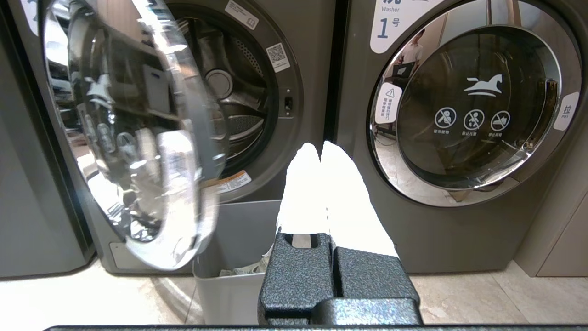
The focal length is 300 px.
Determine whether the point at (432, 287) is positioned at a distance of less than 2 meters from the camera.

Yes.

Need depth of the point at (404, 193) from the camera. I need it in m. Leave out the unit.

0.827

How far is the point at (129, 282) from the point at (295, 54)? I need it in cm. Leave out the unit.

85.0

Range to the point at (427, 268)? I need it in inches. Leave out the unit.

38.4

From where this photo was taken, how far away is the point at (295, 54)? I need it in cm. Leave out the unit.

68.0

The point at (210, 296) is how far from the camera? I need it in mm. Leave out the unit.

625

